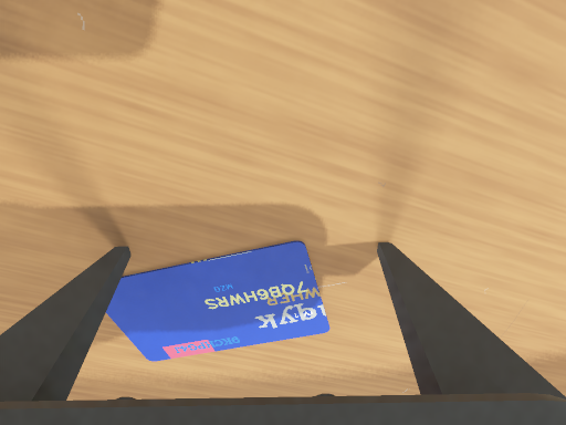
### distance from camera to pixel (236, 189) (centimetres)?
10.9 cm.

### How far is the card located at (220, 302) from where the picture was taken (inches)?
5.5 in.

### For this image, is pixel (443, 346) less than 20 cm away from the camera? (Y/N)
Y.

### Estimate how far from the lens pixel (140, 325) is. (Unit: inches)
5.8 in.

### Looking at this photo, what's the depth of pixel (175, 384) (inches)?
7.0 in.

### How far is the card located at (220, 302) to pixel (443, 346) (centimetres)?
8.4 cm.

